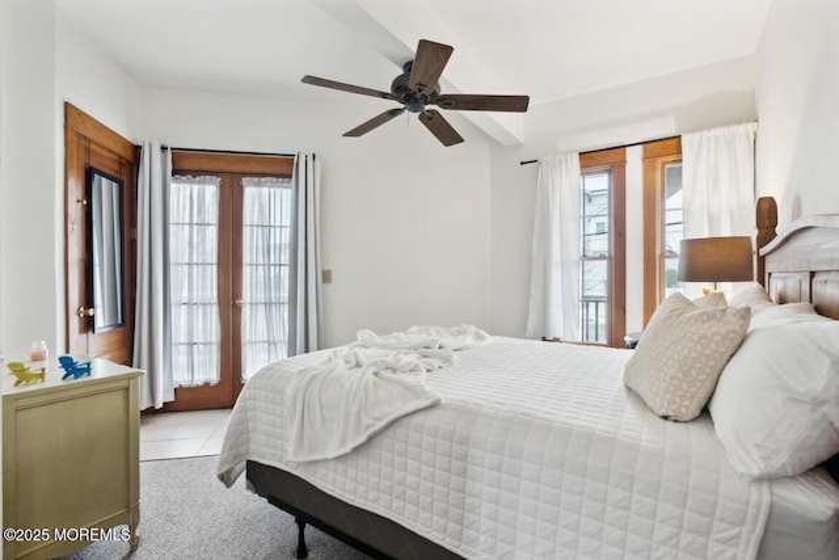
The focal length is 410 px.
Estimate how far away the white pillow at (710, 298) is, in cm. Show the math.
Opposite edges: (693, 300), (726, 299)
Physical size ≈ 13.8 cm
Apparent size = √((726 - 693)² + (300 - 299)²) = 33 px
Depth = focal length · physical size / apparent size = 410 · 13.8 / 33 = 171.5 cm
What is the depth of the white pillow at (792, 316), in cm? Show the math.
Opposite edges: (748, 331), (834, 320)
Physical size ≈ 27.1 cm
Apparent size = √((834 - 748)² + (331 - 320)²) = 87 px
Depth = focal length · physical size / apparent size = 410 · 27.1 / 87 = 127.7 cm
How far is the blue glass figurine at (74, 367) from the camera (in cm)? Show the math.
Opposite edges: (59, 367), (91, 367)
Physical size ≈ 12.7 cm
Apparent size = 91 - 59 = 32 px
Depth = focal length · physical size / apparent size = 410 · 12.7 / 32 = 162.7 cm
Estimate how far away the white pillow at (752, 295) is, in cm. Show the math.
Opposite edges: (727, 300), (768, 294)
Physical size ≈ 18.4 cm
Apparent size = √((768 - 727)² + (300 - 294)²) = 41 px
Depth = focal length · physical size / apparent size = 410 · 18.4 / 41 = 184.0 cm
